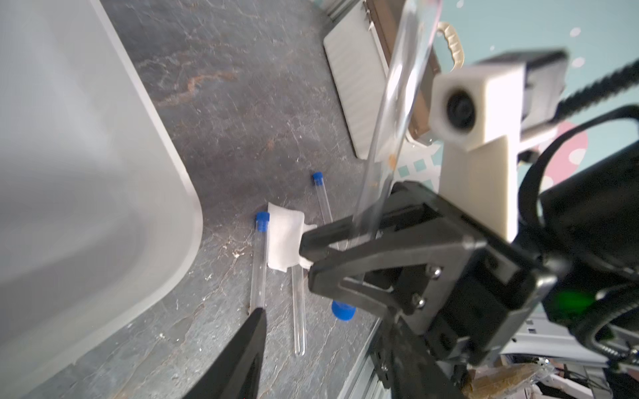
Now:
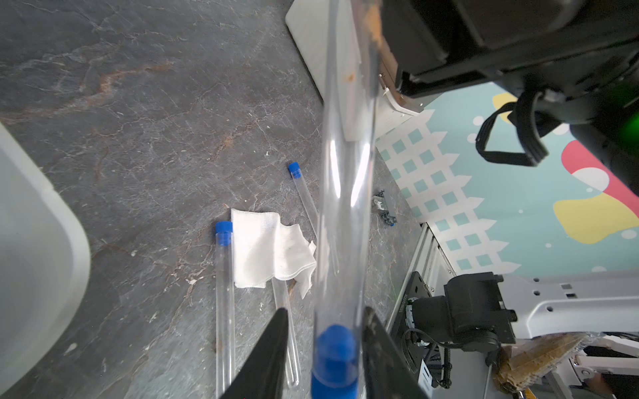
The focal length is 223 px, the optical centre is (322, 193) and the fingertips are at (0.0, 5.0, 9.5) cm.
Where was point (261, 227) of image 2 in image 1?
[289, 222]
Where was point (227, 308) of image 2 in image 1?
[259, 282]
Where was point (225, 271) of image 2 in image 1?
[260, 252]
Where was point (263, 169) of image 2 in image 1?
[293, 172]
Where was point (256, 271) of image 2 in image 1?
[283, 257]
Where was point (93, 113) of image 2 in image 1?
[181, 107]
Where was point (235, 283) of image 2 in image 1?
[267, 263]
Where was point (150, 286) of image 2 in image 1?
[208, 253]
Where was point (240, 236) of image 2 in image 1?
[273, 226]
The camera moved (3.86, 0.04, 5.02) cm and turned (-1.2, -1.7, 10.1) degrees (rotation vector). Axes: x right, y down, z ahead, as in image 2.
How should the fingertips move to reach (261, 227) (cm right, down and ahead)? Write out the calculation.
Same point in image 1: (289, 222)
Lens distortion: small
Without the rotation = (289, 222) rotated by (1.2, 1.7, -10.1) degrees = (301, 222)
Disparity in x = 301 - 261 = 40 px
Pixels from centre = 301 - 322 = -21 px
Depth = (focal length · move right - pixels from centre · move ahead) / disparity = (223 · 3.86 - (-21) · 5.02) / 40 = (860.78 - (-105.42)) / 40 = 966.2 / 40 = 24.2 cm
Right of the camera ≈ -6.6 cm
Down from the camera ≈ 3.4 cm
From the fingertips = (right, down, depth) - fingertips = (-6.6, 3.4, 24.2) - (0.0, 5.0, 9.5) = (-6.6, -1.6, 14.7) cm
If I closed now, would that point be between the fingertips? no
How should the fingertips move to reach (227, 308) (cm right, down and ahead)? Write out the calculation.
Same point in image 1: (259, 282)
Lens distortion: small
Without the rotation = (259, 282) rotated by (1.2, 1.7, -10.1) degrees = (282, 285)
Disparity in x = 282 - 227 = 55 px
Pixels from centre = 282 - 322 = -40 px
Depth = (focal length · move right - pixels from centre · move ahead) / disparity = (223 · 3.86 - (-40) · 5.02) / 55 = (860.78 - (-200.8)) / 55 = 1061.58 / 55 = 19.3 cm
Right of the camera ≈ -8.2 cm
Down from the camera ≈ 9.3 cm
From the fingertips = (right, down, depth) - fingertips = (-8.2, 9.3, 19.3) - (0.0, 5.0, 9.5) = (-8.2, 4.3, 9.8) cm
If I closed now, would that point be between the fingertips? no
